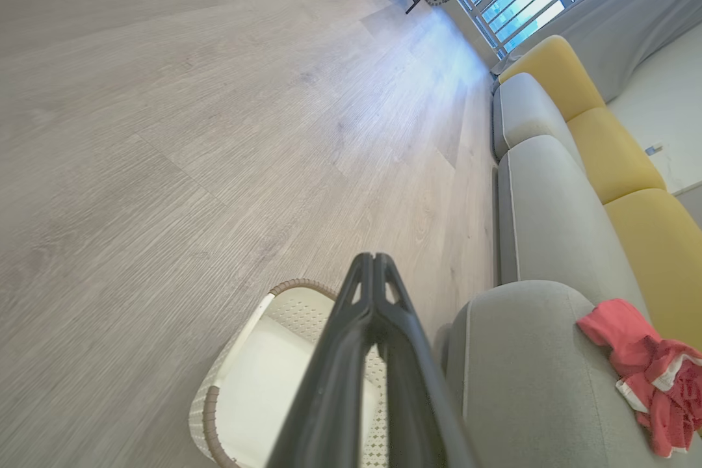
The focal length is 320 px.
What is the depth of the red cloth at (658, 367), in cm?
49.9
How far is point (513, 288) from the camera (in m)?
0.72
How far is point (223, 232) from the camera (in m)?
0.55
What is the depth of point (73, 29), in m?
0.52
